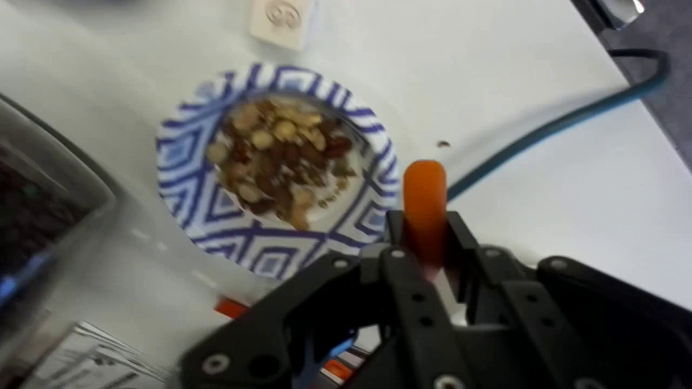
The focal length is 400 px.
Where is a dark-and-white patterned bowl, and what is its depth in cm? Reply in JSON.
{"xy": [253, 239], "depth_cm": 28.7}
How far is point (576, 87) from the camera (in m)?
0.241
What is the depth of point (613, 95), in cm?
23.9
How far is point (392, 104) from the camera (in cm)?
25.3
